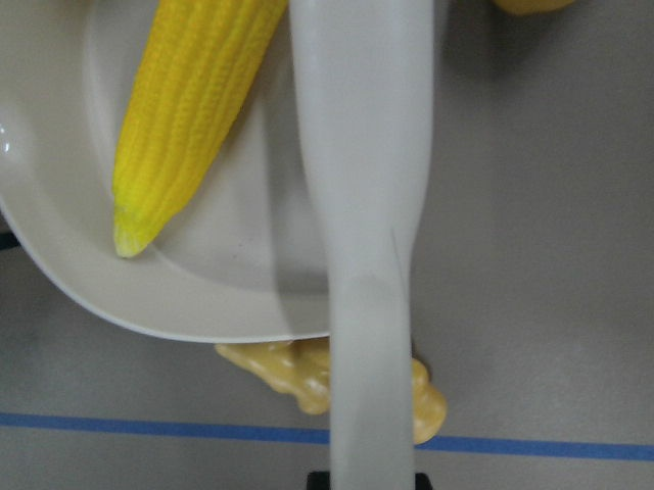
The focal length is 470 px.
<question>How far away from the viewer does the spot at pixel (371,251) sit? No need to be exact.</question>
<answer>12 cm</answer>
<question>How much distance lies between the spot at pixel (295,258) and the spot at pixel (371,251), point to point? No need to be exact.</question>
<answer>15 cm</answer>
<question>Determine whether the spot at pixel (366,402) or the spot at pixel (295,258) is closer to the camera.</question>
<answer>the spot at pixel (366,402)</answer>
